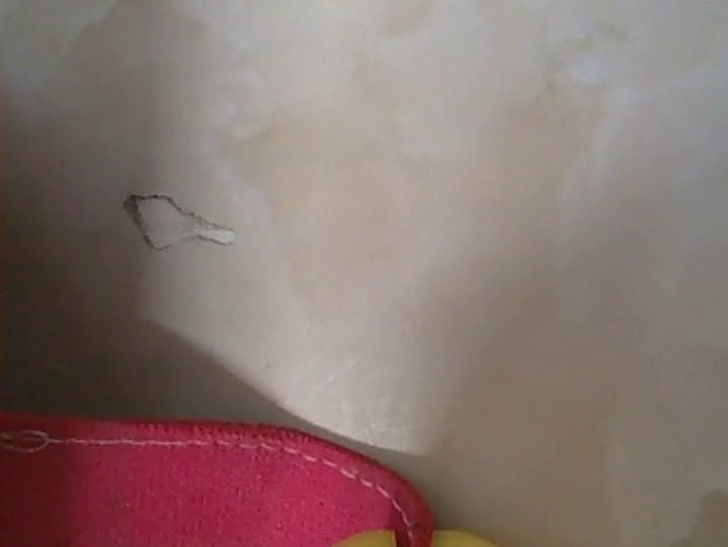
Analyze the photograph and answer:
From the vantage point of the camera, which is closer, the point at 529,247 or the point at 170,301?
the point at 529,247

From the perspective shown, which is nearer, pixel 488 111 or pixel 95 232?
pixel 488 111

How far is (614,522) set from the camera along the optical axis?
0.084 metres

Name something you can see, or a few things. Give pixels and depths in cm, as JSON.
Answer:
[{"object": "small scrap", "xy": [180, 222], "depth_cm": 10.2}]

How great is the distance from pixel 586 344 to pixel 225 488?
50 mm

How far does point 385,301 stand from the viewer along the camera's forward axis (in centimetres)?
9.2

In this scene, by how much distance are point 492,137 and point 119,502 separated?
0.222 feet

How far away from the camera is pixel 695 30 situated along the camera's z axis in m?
0.074

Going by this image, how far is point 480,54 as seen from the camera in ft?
0.272

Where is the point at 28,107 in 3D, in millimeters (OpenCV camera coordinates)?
(-46, -23, 109)

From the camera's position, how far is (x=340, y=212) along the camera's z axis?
3.63 inches

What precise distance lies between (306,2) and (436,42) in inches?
0.66

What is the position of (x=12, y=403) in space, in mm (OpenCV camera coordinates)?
(-53, 20, 120)

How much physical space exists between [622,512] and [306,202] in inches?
1.99

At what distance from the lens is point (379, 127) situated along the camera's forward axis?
0.291 ft

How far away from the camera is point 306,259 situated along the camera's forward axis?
95mm

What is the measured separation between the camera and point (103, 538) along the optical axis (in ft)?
0.347
